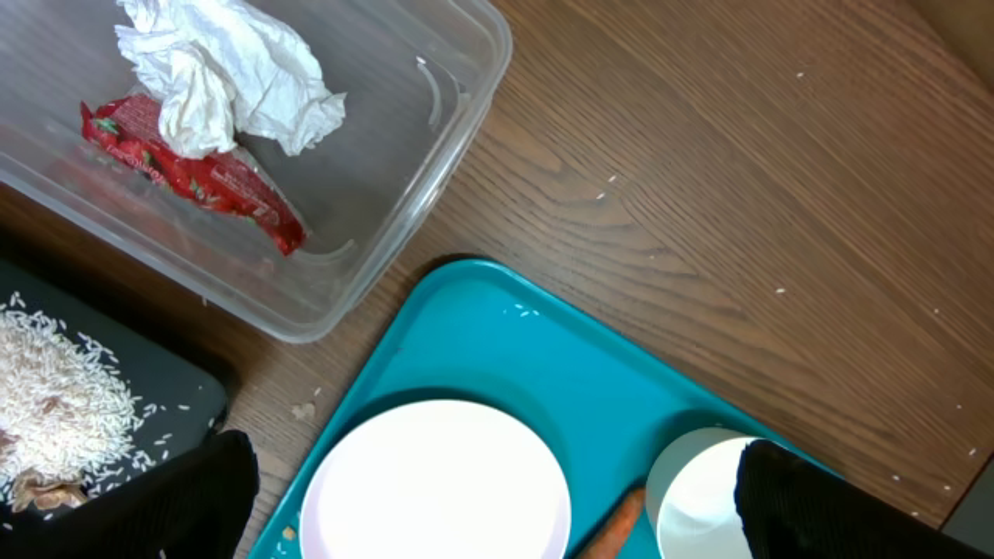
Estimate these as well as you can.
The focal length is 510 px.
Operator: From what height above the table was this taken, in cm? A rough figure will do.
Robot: The camera is at 35cm.
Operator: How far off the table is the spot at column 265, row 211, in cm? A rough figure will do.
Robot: Its height is 4cm.
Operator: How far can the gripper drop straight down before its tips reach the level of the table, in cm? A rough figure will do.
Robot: The tips are 26cm up.
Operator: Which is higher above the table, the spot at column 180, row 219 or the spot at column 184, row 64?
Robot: It's the spot at column 184, row 64.
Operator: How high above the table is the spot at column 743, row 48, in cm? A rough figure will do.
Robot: Its height is 0cm.
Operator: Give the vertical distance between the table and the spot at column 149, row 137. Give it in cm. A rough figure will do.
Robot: Its height is 4cm.
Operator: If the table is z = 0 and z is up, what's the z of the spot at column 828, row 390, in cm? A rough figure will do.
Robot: Its height is 0cm.
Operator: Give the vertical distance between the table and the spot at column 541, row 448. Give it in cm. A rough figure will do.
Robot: Its height is 2cm.
